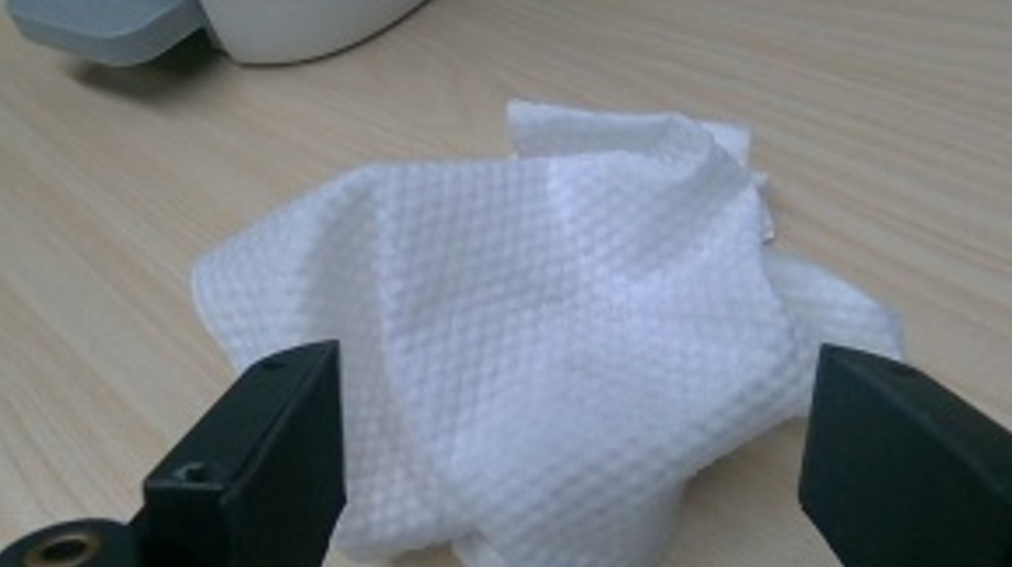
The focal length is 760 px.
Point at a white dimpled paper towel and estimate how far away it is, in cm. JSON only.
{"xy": [569, 316], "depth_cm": 15.6}
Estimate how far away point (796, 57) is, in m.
0.245
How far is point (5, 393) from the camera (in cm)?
19.5
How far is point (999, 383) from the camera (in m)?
0.166
